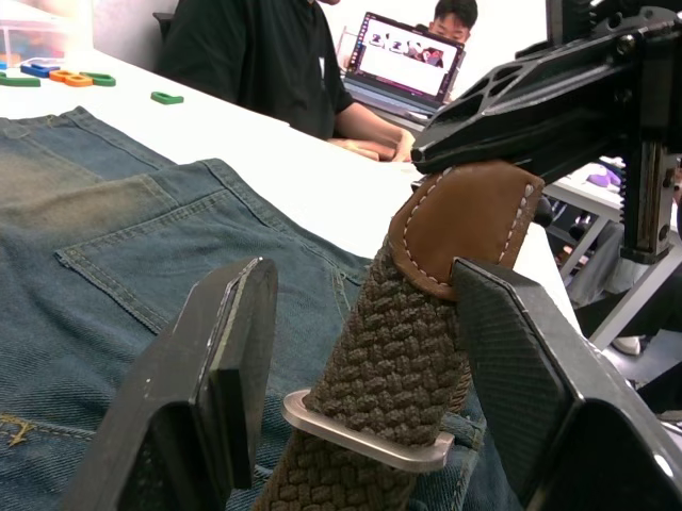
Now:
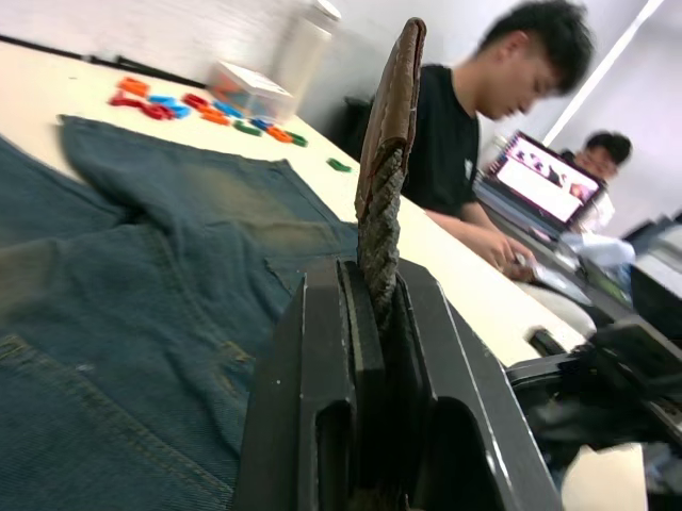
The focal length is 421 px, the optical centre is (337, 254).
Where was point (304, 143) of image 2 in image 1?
[111, 81]
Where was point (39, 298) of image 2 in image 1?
out of view
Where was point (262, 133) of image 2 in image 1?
[43, 81]
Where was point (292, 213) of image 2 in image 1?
[100, 175]
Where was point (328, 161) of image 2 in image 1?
[152, 96]
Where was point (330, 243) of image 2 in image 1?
[160, 198]
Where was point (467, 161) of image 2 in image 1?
[320, 57]
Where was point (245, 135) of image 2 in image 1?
[15, 90]
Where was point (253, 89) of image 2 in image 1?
[2, 23]
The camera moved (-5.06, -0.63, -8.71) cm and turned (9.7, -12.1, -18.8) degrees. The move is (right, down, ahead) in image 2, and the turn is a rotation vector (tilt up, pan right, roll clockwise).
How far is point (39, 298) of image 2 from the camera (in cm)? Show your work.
In image 1: out of view, so can't triangulate
Estimated depth ≈ 23.7 cm
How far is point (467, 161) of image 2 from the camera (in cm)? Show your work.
In image 1: (320, 57)
Lens distortion: small
With the camera's turn undone = (320, 57) rotated by (-9.7, 12.1, 18.8) degrees = (458, 152)
Disparity in x = 458 - 467 = -9 px, too small to triangulate
Estimated depth ≈ 101.2 cm
